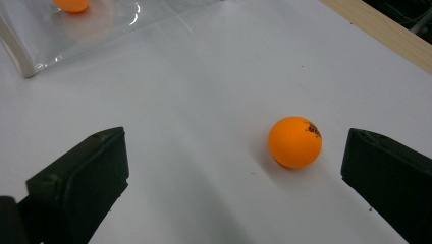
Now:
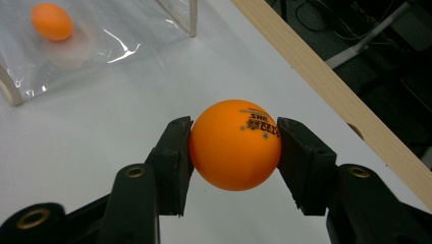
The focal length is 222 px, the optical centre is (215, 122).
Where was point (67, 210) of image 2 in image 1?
hidden
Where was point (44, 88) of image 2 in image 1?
[57, 59]
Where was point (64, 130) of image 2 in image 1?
[77, 102]
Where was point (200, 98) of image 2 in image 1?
[237, 62]
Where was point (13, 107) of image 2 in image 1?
[24, 79]
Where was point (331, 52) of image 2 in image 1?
hidden
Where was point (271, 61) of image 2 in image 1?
[323, 18]
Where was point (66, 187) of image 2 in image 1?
hidden
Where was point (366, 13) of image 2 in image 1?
out of view
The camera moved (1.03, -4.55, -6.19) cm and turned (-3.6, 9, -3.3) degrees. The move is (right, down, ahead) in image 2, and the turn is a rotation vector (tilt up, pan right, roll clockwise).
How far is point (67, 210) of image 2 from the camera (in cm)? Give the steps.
Match in image 1: hidden, so can't triangulate
Estimated depth: about 20.5 cm
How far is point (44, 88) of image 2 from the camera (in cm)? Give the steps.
Match in image 1: (57, 59)
Lens distortion: small
With the camera's turn undone = (57, 59) rotated by (3.6, -9, 3.3) degrees = (-2, 22)
Disparity in y = 22 - 88 = -66 px
Pixels from centre = 22 - 122 = -100 px
Depth = (focal length * move down - pixels from centre * move ahead) / disparity = (222 * (-4.55) - (-100) * (-6.19)) / (-66) = (-1010.1 - 619) / (-66) = -1629.1 / (-66) = 24.7 cm
